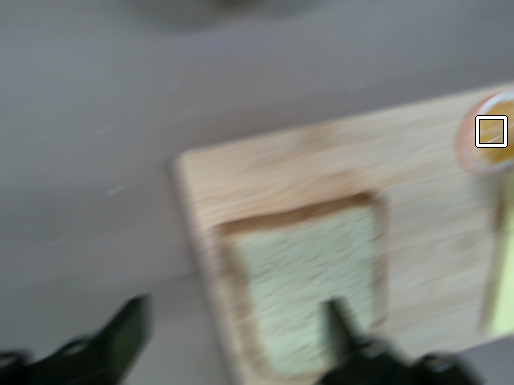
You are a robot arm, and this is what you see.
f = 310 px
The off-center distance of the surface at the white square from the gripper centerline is 18.2cm right.
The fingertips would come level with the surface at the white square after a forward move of 7.1cm.
